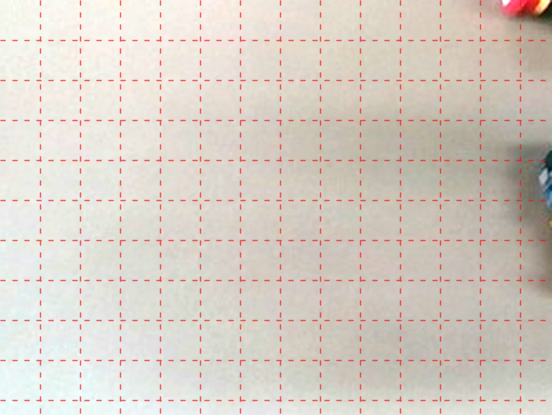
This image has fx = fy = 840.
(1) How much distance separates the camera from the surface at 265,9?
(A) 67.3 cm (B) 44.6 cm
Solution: B
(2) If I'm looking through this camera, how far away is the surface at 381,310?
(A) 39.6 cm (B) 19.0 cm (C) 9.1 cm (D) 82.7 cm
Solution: A
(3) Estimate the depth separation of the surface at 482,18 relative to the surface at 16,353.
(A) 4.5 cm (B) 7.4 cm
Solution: B
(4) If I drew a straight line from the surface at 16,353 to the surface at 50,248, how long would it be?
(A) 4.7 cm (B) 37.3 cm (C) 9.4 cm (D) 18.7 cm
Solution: A
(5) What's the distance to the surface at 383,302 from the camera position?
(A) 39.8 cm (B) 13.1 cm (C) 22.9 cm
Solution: A
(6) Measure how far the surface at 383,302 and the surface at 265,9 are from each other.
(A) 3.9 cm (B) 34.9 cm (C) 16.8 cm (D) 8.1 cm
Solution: C
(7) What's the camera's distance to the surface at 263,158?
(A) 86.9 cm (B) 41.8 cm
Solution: B
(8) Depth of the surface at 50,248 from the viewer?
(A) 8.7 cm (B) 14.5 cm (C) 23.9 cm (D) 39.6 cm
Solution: D
